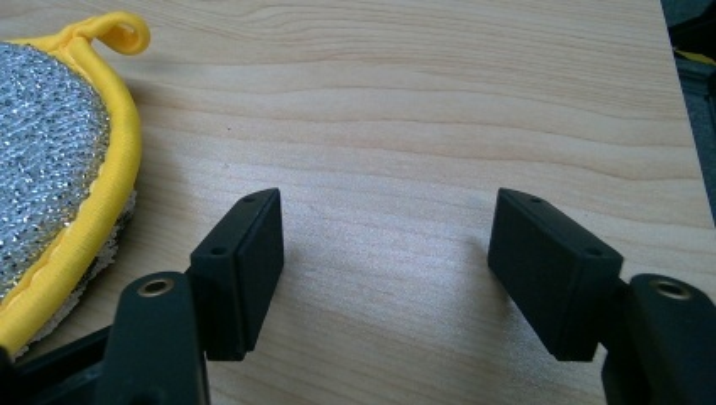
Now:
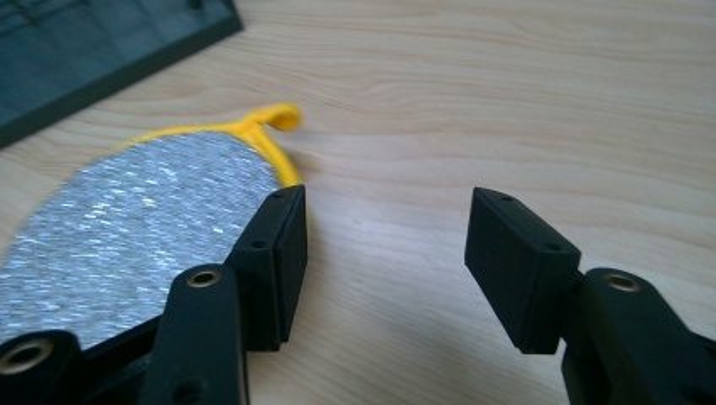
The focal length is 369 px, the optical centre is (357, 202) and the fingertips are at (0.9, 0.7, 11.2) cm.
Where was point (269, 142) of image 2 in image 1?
[98, 63]
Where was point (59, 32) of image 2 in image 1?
out of view
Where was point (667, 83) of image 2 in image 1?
[582, 11]
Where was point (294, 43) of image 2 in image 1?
out of view
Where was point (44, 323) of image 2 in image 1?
out of view
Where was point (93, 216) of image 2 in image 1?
out of view
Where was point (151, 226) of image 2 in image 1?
out of view
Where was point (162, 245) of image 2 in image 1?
out of view
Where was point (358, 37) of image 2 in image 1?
out of view
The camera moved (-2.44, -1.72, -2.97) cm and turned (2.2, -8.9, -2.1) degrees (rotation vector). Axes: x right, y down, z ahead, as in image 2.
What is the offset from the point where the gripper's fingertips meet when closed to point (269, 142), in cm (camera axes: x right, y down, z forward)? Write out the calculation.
Same point in image 1: (98, 63)
Lens distortion: small
Corrected for the turn = (98, 63) rotated by (-2.2, 8.9, 2.1) degrees = (183, 83)
Parallax in x = 183 - 269 = -86 px
Pixels from centre = 183 - 357 = -174 px
Depth = (focal length * move right - pixels from centre * move ahead) / parallax = (369 * (-2.44) - (-174) * (-2.97)) / (-86) = (-900.36 - 516.78) / (-86) = -1417.14 / (-86) = 16.5 cm
Right of the camera = (x - centre x) * depth / focal length = (269 - 357) * 16.5 / 369 = -3.9 cm
Down from the camera = (y - centre y) * depth / focal length = (142 - 202) * 16.5 / 369 = -2.7 cm
From the fingertips = (right, down, depth) - fingertips = (-3.9, -2.7, 16.5) - (0.9, 0.7, 11.2) = (-4.8, -3.4, 5.3) cm
Would closing now pinch that exact spot? no
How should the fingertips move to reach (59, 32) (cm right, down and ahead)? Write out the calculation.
Same point in image 1: out of view, so can't triangulate
Depth by eye ~ 24.1 cm
Right of the camera ~ -19.7 cm
Down from the camera ~ -11.2 cm
From the fingertips = (right, down, depth) - fingertips = (-19.7, -11.2, 24.1) - (0.9, 0.7, 11.2) = (-20.6, -11.9, 12.9) cm
Would closing now pinch that exact spot? no
